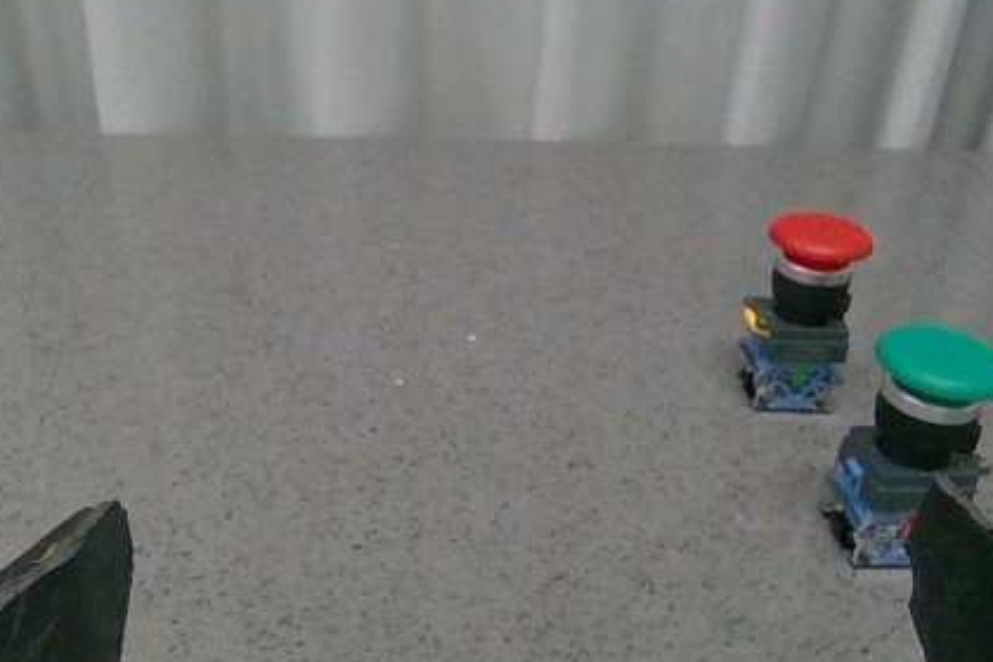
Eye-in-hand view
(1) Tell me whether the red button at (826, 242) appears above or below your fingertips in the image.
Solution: above
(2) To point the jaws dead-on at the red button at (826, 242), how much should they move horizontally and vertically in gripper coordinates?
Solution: 5.7 inches right, 3.2 inches down
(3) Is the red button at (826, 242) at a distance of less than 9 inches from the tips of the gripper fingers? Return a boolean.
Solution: false
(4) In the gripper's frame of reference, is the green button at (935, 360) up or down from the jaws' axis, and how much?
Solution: 3.3 inches down
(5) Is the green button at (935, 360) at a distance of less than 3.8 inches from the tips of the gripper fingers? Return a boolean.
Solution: false
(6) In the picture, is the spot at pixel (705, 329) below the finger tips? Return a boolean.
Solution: false
